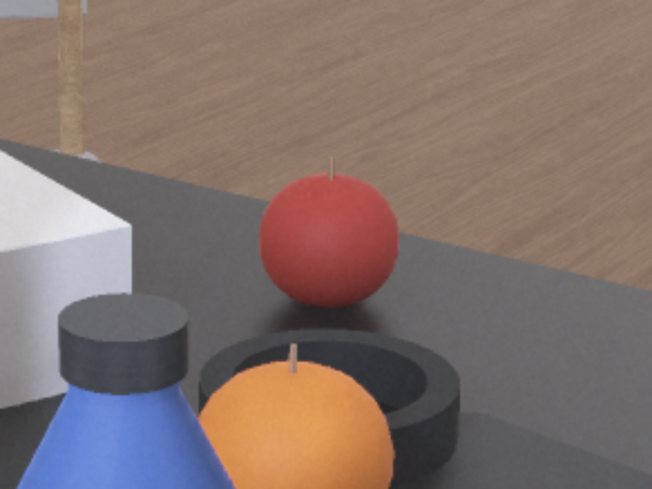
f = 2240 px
The camera is separated from the surface at (478, 262) by 1063 mm.
Judging by eye, the surface at (309, 351) is 905 mm from the camera.
The distance from the camera to the surface at (132, 202) is 1133 mm.
The distance from the camera to the surface at (197, 452) is 523 mm.
The surface at (262, 438) sits 749 mm from the camera.
Measured point to point, the surface at (478, 262) and the surface at (289, 382) are 313 mm apart.
The z-distance from the camera to the surface at (365, 438) is 759 mm.
